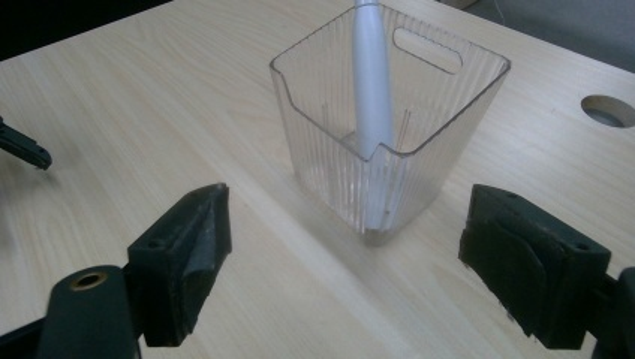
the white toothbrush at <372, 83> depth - 21.0 cm
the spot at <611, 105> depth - 33.4 cm
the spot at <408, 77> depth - 23.2 cm
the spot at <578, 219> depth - 24.6 cm
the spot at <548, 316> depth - 6.8 cm
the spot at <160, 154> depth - 30.0 cm
